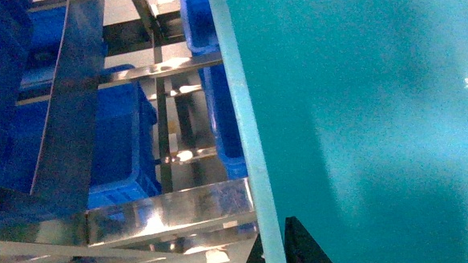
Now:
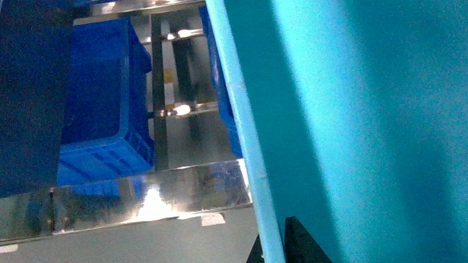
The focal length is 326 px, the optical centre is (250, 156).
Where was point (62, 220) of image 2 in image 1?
[95, 235]
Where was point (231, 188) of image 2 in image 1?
[224, 203]
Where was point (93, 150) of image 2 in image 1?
[108, 192]
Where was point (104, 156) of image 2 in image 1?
[118, 198]
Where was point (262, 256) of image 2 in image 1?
on the gripper
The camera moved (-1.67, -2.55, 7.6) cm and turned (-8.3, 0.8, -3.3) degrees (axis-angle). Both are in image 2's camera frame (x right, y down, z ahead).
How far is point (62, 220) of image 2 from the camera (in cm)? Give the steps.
Match in image 1: (95, 235)
Lens distortion: small
Without the rotation = (95, 235) rotated by (8.3, -0.8, 3.3) degrees = (90, 178)
Shift in y = 178 − 220 = -42 px
Pixels from centre = 178 − 156 = 22 px
Depth = (focal length × move down − pixels from centre × move ahead) / shift = (326 × (-2.55) − 22 × 7.6) / (-42) = (-831.3 − 167.2) / (-42) = -998.5 / (-42) = 23.8 cm
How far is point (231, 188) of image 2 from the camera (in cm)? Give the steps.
Match in image 1: (224, 203)
Lens distortion: small
Without the rotation = (224, 203) rotated by (8.3, -0.8, 3.3) degrees = (218, 154)
Shift in y = 154 − 188 = -34 px
Pixels from centre = 154 − 156 = -2 px
Depth = (focal length × move down − pixels from centre × move ahead) / shift = (326 × (-2.55) − (-2) × 7.6) / (-34) = (-831.3 − (-15.2)) / (-34) = -816.1 / (-34) = 24.0 cm
